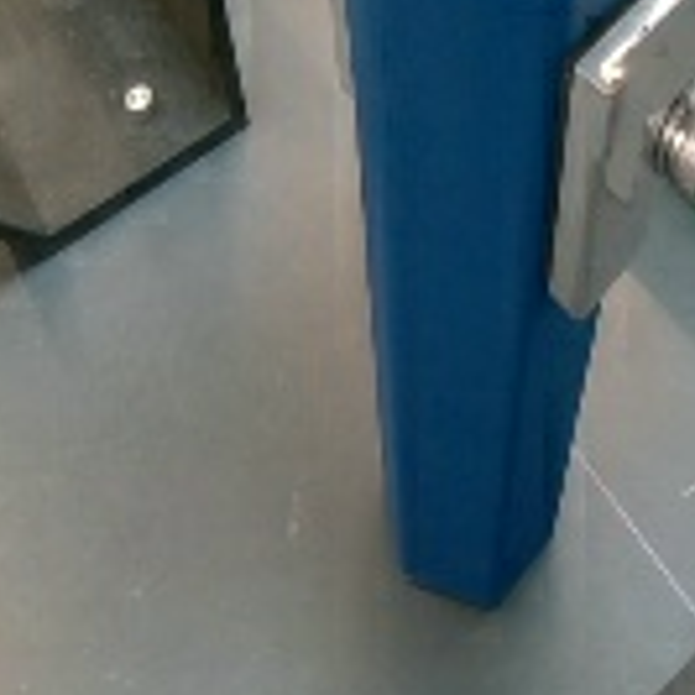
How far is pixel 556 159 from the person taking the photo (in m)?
0.117

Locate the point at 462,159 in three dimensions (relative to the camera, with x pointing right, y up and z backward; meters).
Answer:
(0.017, 0.021, -0.120)

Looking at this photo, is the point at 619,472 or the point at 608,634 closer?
the point at 608,634

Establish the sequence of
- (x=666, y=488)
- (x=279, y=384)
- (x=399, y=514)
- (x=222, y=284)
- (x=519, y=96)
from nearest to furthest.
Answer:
(x=519, y=96)
(x=399, y=514)
(x=666, y=488)
(x=279, y=384)
(x=222, y=284)

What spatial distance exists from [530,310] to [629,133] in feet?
0.117

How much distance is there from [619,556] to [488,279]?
0.113 metres

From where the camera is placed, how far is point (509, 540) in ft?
0.632

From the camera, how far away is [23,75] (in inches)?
12.90

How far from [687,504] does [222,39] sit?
191 mm

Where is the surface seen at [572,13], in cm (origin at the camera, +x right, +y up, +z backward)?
(2.9, 3.2, -10.0)

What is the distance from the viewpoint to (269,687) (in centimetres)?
21.8

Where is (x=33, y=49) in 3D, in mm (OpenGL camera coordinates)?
(-123, 89, -334)

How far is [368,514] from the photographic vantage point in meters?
0.236

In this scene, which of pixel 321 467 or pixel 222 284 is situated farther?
pixel 222 284

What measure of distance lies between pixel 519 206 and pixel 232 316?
164 mm

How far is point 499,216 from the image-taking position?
12.4cm

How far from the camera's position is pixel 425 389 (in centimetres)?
16.0

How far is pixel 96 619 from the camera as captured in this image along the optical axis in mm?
232

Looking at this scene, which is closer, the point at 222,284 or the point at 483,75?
the point at 483,75

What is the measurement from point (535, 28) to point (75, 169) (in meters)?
0.234

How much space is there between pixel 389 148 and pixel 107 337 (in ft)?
0.570

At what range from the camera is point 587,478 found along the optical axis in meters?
0.233

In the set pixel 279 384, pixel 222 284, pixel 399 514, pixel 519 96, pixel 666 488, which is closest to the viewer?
pixel 519 96
